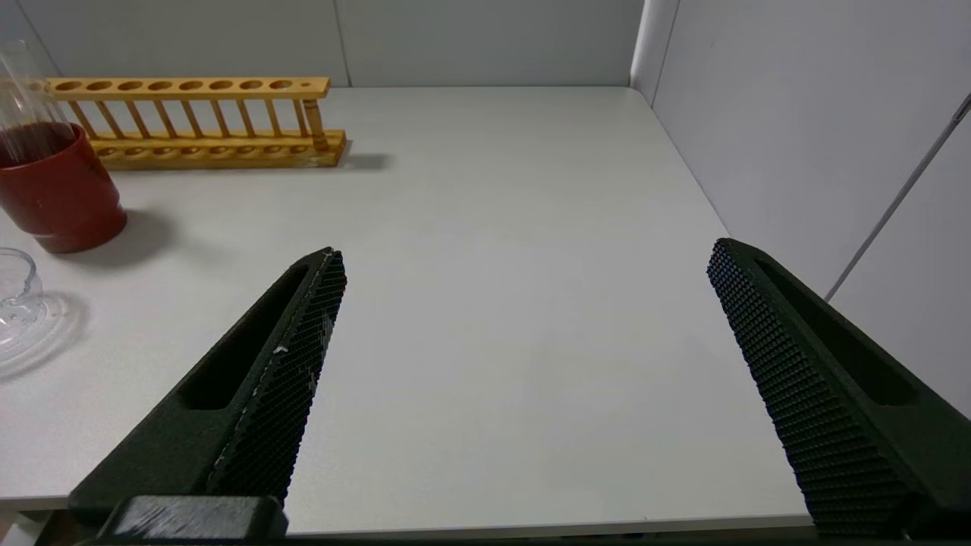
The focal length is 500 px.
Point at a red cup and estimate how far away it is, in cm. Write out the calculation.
Location: (58, 194)
Opposite edges: (43, 159), (79, 250)
Apparent span = √((79 − 43)² + (250 − 159)²) = 98 px
Actual span ≈ 7.8 cm
Depth = focal length × actual span ÷ apparent span = 500 × 7.8 ÷ 98 = 39.8 cm
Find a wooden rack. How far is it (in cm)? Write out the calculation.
Location: (308, 146)
Opposite edges: (197, 78), (197, 168)
Apparent span = 168 − 78 = 90 px
Actual span ≈ 9.4 cm
Depth = focal length × actual span ÷ apparent span = 500 × 9.4 ÷ 90 = 52.2 cm
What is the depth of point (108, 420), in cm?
27.8
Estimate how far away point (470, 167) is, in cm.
56.6
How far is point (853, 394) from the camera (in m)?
0.076
